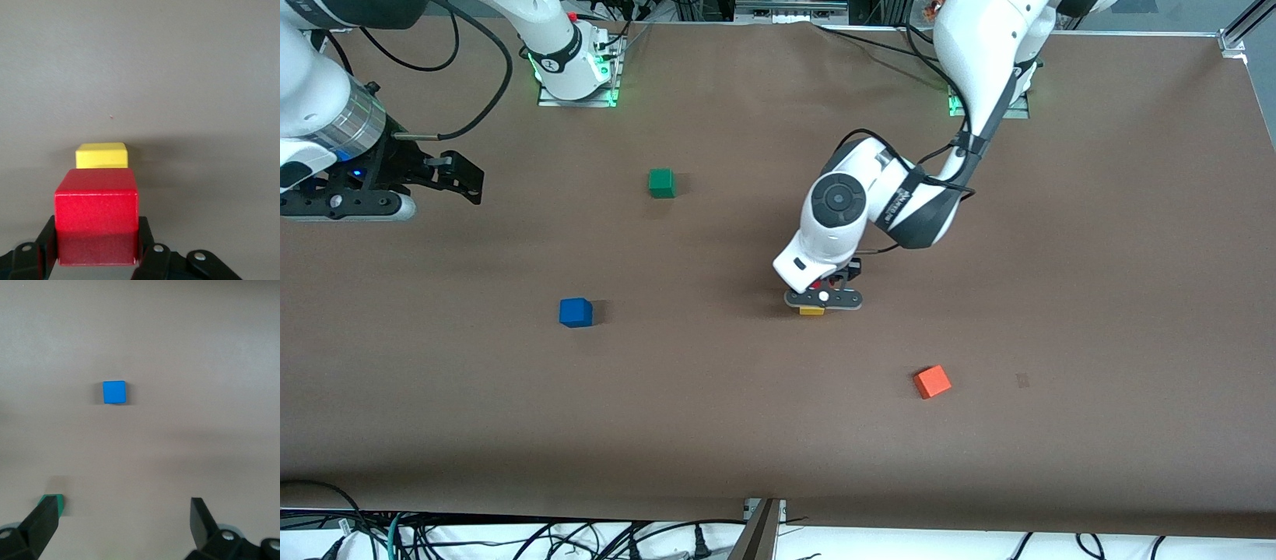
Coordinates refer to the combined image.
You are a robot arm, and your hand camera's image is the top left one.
Verify: width of the red block seen at [96, 213] > 2 centimetres?
[1] No [2] Yes
-> 2
From the red block seen at [96, 213], how far is the yellow cube seen at [102, 156]?
[1] 9 centimetres [2] 3 centimetres [3] 5 centimetres
-> 1
Quick one: depth of the yellow cube seen at [102, 156]?
[1] 60 centimetres [2] 14 centimetres [3] 37 centimetres [4] 22 centimetres
-> 4
